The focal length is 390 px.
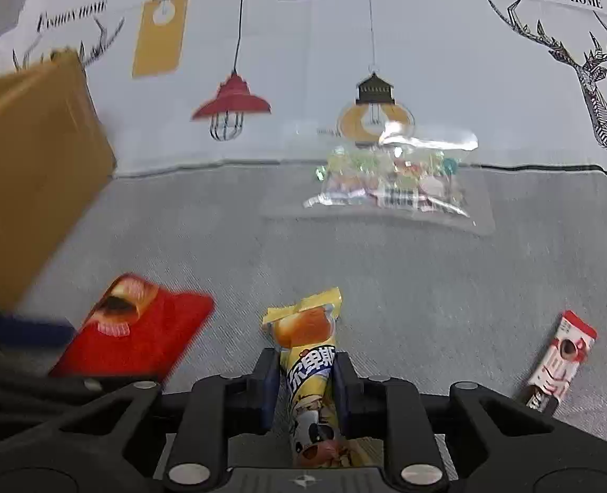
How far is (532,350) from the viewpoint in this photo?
0.17m

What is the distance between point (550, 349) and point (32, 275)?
1.122 ft

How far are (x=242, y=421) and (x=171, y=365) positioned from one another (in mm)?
112

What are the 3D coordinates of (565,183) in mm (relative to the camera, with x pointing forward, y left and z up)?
(258, -203, 52)

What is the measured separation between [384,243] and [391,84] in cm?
17.0

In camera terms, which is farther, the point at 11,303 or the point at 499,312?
the point at 11,303

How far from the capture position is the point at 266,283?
0.726 ft

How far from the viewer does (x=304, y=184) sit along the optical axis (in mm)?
286

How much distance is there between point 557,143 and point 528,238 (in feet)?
0.41

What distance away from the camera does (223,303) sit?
0.704 ft

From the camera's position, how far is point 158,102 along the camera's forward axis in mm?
363

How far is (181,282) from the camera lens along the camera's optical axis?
0.23m

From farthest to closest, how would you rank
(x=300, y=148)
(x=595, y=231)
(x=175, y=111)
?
(x=175, y=111) > (x=300, y=148) > (x=595, y=231)

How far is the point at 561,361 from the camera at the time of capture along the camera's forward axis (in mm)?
158

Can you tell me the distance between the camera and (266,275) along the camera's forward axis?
226mm

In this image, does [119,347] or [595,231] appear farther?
[595,231]

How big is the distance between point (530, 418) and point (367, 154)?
25.5 centimetres

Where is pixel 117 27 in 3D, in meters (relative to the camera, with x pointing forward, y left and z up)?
(0.381, 0.220, 0.263)

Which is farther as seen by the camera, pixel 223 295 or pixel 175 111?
pixel 175 111

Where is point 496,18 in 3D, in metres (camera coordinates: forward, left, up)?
(0.321, -0.195, 0.237)

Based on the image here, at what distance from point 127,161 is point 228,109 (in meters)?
0.11

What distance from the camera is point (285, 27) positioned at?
13.67 inches

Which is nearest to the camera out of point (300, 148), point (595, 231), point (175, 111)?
point (595, 231)
